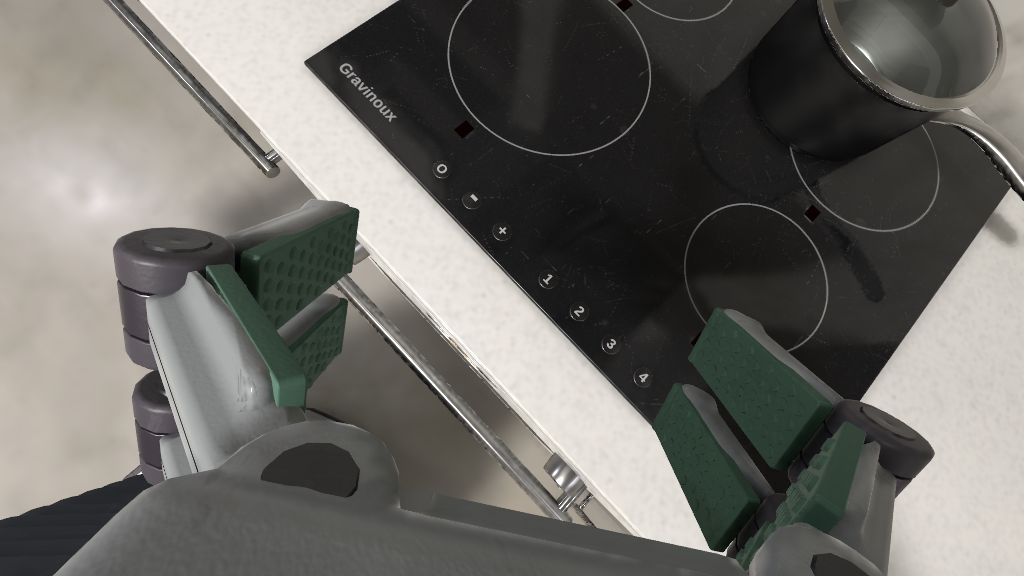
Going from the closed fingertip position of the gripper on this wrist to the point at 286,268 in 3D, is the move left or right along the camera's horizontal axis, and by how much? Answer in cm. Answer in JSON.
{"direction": "left", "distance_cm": 5.0}

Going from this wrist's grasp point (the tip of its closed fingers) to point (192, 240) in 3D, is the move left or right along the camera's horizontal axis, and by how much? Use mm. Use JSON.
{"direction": "left", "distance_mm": 59}

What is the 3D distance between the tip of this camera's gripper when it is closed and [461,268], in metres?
0.230

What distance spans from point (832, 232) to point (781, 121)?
124 millimetres

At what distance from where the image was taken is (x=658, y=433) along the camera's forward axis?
0.450ft

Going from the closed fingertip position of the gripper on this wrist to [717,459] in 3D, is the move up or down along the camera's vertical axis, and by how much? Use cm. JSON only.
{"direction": "down", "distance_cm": 3.3}

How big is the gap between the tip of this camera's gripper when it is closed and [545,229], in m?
0.244

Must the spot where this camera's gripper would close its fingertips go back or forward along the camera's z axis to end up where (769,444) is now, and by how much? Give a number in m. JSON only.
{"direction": "back", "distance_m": 0.037}

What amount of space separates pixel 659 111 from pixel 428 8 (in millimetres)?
255

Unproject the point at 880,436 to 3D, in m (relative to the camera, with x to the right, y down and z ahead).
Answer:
(0.070, 0.028, 0.074)

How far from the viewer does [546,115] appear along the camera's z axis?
0.385 m

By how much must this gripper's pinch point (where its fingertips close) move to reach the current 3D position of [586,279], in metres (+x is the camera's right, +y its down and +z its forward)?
(0.065, -0.021, 0.228)

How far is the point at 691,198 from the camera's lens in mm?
387

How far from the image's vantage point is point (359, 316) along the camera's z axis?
1.211 metres

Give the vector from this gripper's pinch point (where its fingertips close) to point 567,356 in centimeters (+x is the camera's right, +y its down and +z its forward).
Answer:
(4.6, 4.7, 21.8)

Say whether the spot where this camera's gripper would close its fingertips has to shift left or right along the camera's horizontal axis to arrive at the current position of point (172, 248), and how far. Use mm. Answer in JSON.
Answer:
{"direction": "left", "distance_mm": 58}

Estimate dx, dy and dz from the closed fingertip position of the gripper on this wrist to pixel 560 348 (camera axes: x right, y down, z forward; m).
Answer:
(0.040, 0.040, 0.219)

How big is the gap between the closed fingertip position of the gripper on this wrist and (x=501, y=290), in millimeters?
223

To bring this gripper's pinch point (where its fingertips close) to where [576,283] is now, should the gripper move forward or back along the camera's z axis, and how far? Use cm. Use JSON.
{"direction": "forward", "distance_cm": 22.6}

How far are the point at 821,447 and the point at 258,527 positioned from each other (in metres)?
0.093
